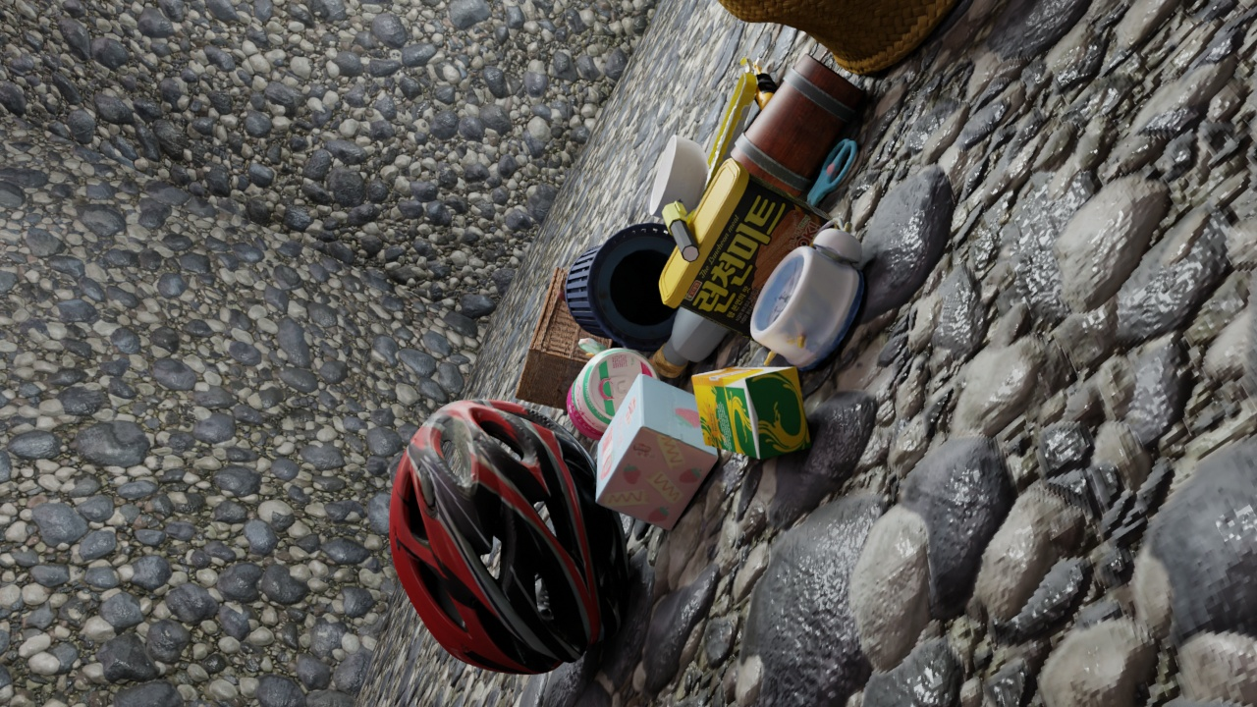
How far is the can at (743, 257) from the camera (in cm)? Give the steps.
Edges: (744, 167), (662, 302)
Physical span: about 13.8 cm
Span in pixels = sqrt((744 - 662)^2 + (302 - 167)^2) = 158 px
Focal length: about 900 px
Distance from the camera = focal length * physical span / span in pixels = 900 * 13.8 / 158 = 78.6 cm
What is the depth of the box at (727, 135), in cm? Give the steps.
Edges: (755, 63), (704, 196)
Physical span: about 18.2 cm
Span in pixels = sqrt((755 - 704)^2 + (196 - 63)^2) = 142 px
Distance from the camera = focal length * physical span / span in pixels = 900 * 18.2 / 142 = 115.4 cm
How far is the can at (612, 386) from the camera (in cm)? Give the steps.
Edges: (640, 354), (574, 426)
Physical span: about 10.8 cm
Span in pixels = sqrt((640 - 574)^2 + (426 - 354)^2) = 98 px
Distance from the camera = focal length * physical span / span in pixels = 900 * 10.8 / 98 = 99.2 cm
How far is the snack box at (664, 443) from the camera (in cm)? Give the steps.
Edges: (692, 393), (623, 514)
Physical span: about 12.8 cm
Span in pixels = sqrt((692 - 623)^2 + (514 - 393)^2) = 139 px
Distance from the camera = focal length * physical span / span in pixels = 900 * 12.8 / 139 = 82.9 cm
